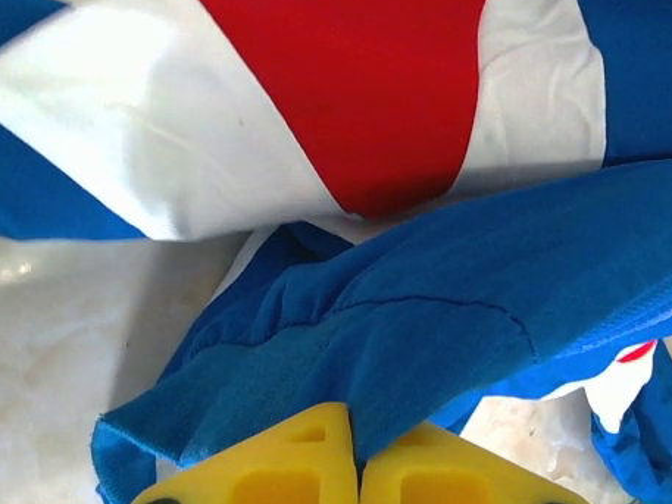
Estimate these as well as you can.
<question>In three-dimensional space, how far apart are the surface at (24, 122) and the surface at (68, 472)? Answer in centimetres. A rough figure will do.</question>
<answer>16</answer>
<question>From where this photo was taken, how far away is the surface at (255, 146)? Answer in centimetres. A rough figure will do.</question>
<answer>22</answer>
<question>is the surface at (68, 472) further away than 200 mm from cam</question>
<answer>Yes</answer>
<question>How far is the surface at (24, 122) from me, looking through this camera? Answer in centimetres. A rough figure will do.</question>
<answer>20</answer>
